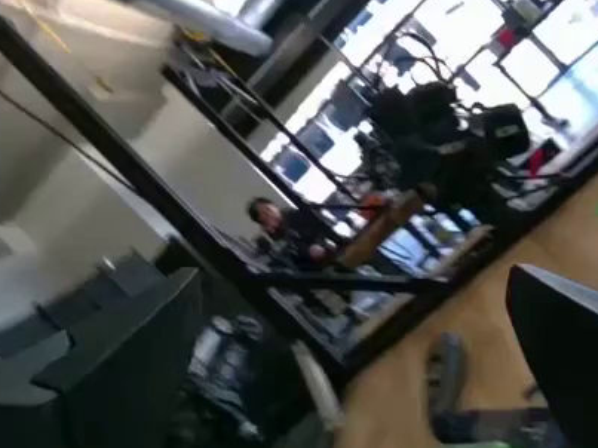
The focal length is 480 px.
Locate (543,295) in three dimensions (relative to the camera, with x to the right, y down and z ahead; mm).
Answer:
(47, 14, 91)

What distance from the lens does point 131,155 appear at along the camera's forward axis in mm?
795

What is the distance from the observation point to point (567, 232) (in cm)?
59.1

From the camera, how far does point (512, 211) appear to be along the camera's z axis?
69.1cm

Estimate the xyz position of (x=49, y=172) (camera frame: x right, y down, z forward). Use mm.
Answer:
(-1927, -399, 3824)

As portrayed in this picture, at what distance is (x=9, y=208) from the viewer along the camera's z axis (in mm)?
3821

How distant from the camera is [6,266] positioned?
11.761ft

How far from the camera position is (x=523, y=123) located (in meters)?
0.54

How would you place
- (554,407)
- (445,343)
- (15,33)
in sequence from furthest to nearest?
1. (15,33)
2. (445,343)
3. (554,407)

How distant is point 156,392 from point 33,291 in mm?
4003

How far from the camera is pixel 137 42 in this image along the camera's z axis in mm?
3662

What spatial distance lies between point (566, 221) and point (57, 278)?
12.830ft

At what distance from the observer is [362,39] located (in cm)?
390.8

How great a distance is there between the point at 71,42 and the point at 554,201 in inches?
129.42

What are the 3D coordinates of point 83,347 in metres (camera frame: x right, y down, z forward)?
(-0.030, 0.018, 0.070)

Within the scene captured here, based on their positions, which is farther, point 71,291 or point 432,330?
point 71,291

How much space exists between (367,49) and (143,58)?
178.4 centimetres

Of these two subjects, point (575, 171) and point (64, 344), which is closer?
point (64, 344)

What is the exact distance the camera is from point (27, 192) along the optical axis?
3.84 meters

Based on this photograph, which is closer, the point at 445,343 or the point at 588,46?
the point at 445,343

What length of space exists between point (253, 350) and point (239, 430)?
0.21 meters

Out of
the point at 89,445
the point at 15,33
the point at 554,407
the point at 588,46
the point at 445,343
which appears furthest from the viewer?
the point at 588,46

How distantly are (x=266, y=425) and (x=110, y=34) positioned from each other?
10.661 ft
